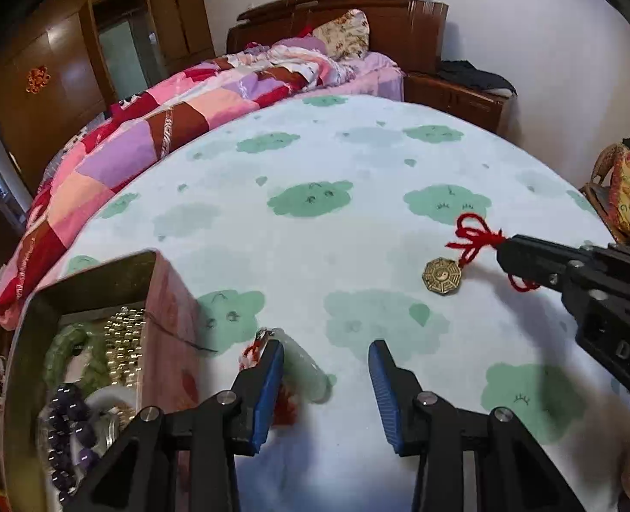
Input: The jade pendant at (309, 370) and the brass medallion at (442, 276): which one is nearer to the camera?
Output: The jade pendant is closest.
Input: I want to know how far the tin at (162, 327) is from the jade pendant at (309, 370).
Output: 7.2 centimeters
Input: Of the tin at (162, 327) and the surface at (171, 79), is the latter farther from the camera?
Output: Yep
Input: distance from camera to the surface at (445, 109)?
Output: Close to 106.5 centimeters.
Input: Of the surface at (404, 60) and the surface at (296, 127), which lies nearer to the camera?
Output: The surface at (296, 127).
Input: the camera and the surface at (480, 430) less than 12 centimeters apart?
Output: Yep
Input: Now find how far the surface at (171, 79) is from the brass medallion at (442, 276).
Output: Around 130.0 centimeters.
